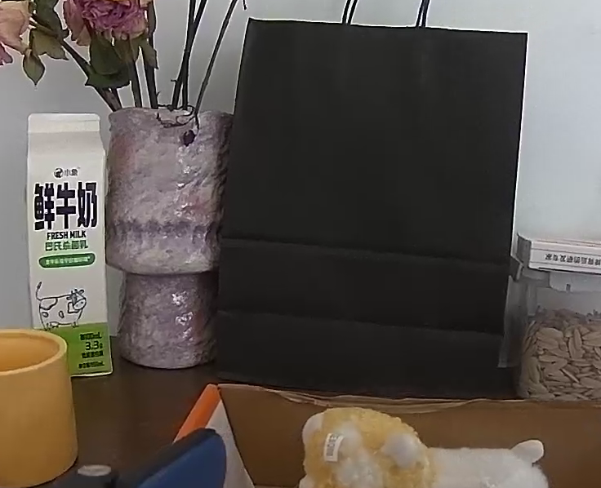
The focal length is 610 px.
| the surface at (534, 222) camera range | 23.5 in |
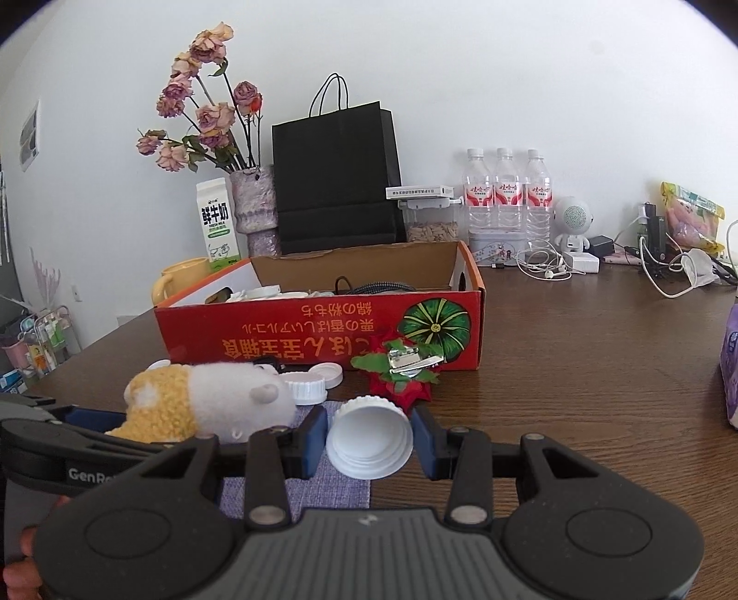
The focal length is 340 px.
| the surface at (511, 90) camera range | 21.2 in |
